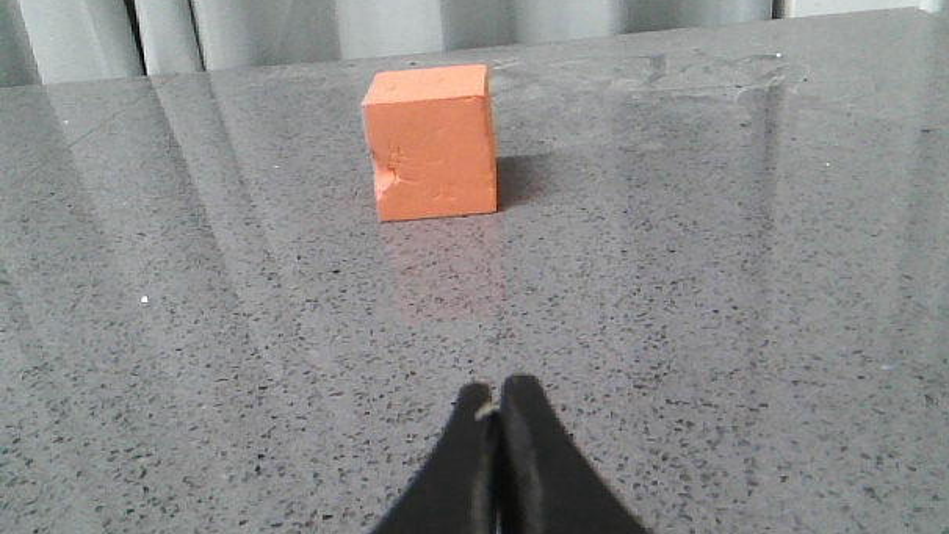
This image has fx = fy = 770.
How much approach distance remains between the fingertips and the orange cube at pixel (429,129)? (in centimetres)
26.2
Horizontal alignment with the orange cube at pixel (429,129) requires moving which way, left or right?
left
